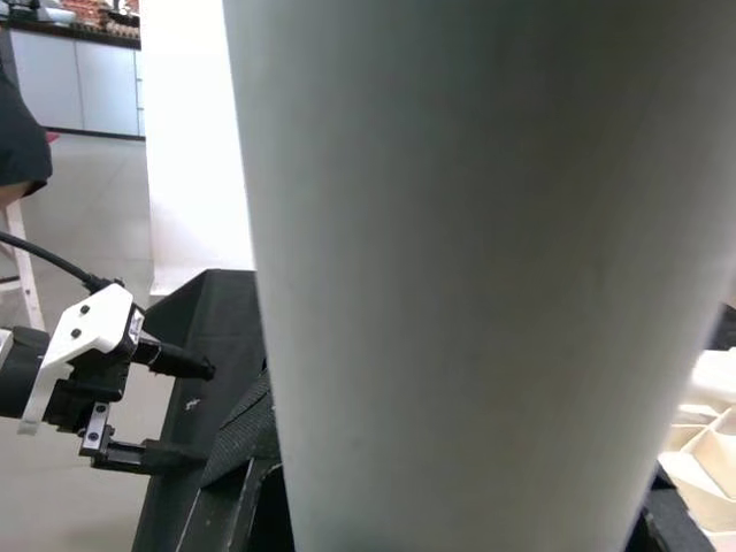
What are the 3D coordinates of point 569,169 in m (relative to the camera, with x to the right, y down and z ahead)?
(0.021, -0.011, 0.049)

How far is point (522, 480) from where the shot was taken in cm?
6.0

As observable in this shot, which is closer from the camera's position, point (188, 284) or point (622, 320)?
point (622, 320)

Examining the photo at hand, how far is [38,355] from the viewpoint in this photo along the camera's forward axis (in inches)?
10.52

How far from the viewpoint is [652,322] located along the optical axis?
5.4 cm

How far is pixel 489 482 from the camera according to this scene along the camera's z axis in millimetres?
60

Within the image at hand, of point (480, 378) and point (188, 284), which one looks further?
point (188, 284)

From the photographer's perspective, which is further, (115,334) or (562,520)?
(115,334)

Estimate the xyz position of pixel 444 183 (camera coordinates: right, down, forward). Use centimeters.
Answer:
(0.8, -1.0, 5.0)

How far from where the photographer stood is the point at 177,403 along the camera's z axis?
0.399m

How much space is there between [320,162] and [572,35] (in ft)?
0.094

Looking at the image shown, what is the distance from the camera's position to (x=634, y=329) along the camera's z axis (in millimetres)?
54

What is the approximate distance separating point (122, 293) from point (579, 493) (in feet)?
0.946

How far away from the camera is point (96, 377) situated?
0.282m

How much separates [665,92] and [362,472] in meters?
0.056

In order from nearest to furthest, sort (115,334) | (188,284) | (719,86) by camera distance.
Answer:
(719,86) → (115,334) → (188,284)

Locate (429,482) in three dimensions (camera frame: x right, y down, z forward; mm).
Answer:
(8, 27, 61)

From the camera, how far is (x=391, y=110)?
0.050 m

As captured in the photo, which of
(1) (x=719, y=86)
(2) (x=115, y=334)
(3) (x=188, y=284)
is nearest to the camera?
(1) (x=719, y=86)

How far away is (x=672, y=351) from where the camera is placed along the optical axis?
5.7 centimetres

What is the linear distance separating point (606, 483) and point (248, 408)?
0.057 metres
